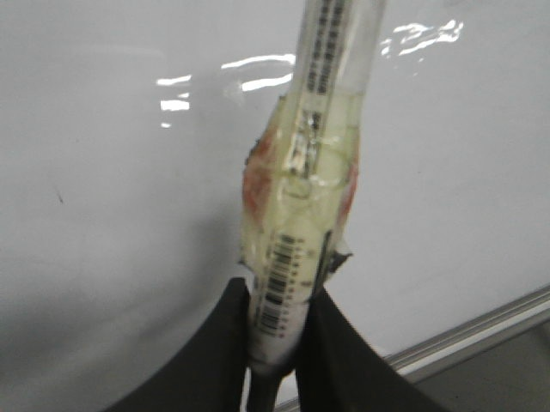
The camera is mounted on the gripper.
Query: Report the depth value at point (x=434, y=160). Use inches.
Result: around 7 inches
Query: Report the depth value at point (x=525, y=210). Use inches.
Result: around 9 inches
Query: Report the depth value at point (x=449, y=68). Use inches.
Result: around 7 inches
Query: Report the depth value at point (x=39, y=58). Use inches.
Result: around 5 inches
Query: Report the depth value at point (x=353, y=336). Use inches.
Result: around 3 inches
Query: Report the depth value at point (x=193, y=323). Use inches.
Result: around 7 inches
